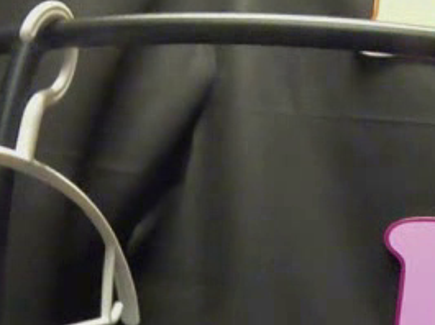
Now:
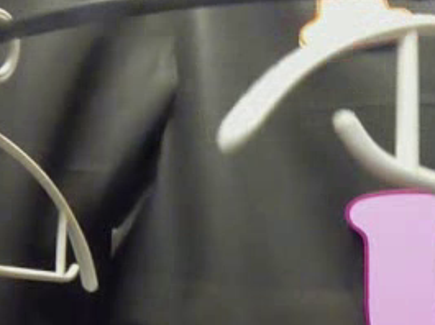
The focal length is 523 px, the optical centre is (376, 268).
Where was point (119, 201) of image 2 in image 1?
[142, 201]
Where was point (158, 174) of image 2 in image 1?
[186, 175]
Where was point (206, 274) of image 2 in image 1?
[231, 286]
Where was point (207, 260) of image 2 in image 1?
[233, 270]
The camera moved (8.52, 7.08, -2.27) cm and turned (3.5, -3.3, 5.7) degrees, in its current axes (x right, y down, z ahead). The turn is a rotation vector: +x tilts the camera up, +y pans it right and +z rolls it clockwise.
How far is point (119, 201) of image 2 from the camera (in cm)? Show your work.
In image 1: (142, 201)
Lens distortion: too large to triangulate
Estimated depth ≈ 60.7 cm
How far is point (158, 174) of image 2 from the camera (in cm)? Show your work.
In image 1: (186, 175)
Lens distortion: too large to triangulate
Estimated depth ≈ 66.7 cm
